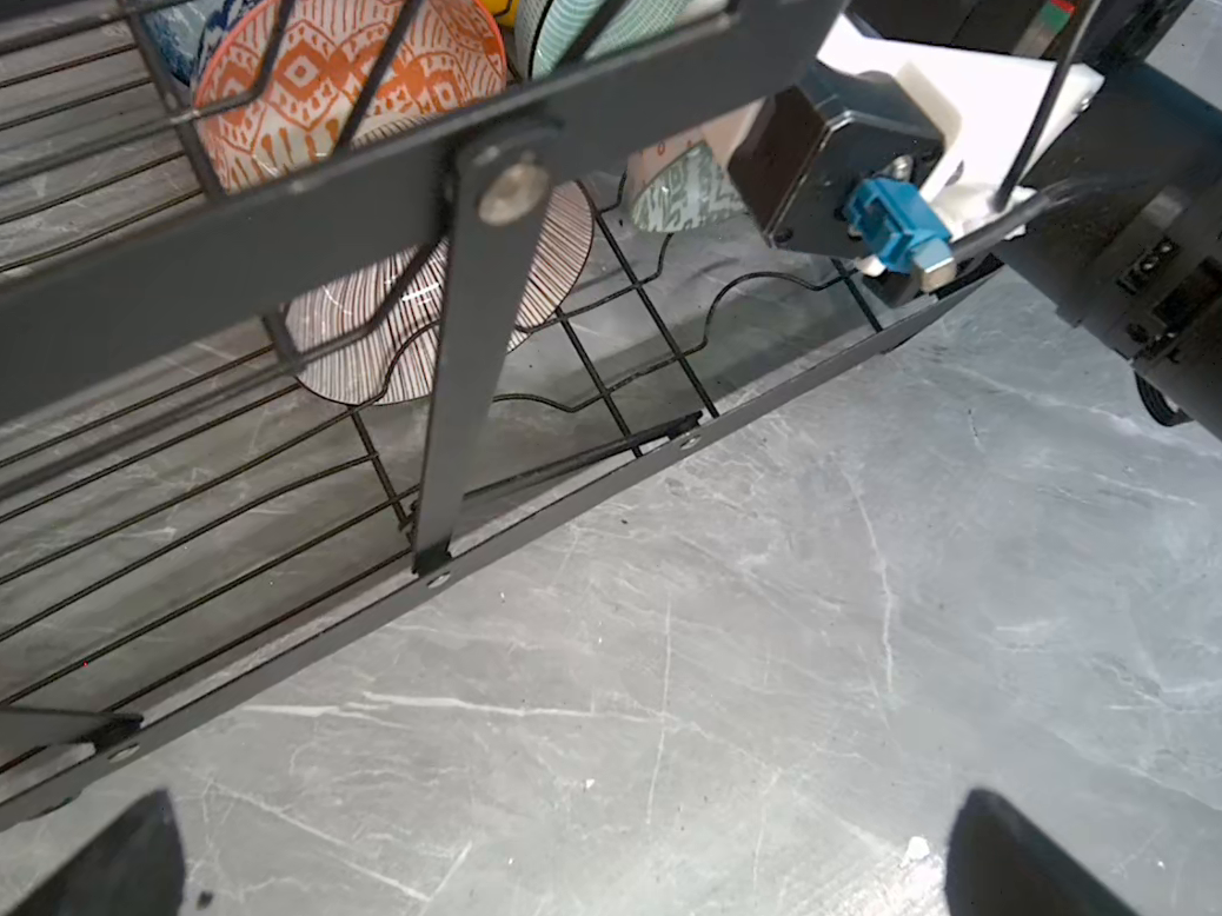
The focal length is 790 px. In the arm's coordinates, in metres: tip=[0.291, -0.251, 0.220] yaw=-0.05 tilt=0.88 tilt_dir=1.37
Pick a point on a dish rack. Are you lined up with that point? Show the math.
Dish rack: at (61, 516)
Going straight down, the gripper lands at: (459, 778)
Gap right in the picture ≈ -0.146 m
Gap up in the picture ≈ 0.084 m
Picture right, in the arm's axes = (cos(yaw), sin(yaw)) = (cos(-0.05), sin(-0.05)) = (0.999, -0.050)
Picture up, in the arm's axes = (-sin(yaw), cos(yaw)) = (0.050, 0.999)
Move = gap right * picture right + gap up * picture up = -0.146 * (0.999, -0.050) + 0.084 * (0.050, 0.999) = (-0.142, 0.091) m
New position = tip + move = (0.291, -0.251) + (-0.142, 0.091) = (0.149, -0.160) m
Distance to move = sqrt((-0.142)^2 + 0.091^2) = 0.169 m
Lined up (within 0.02 m)? 0.169 >= 0.02, so no
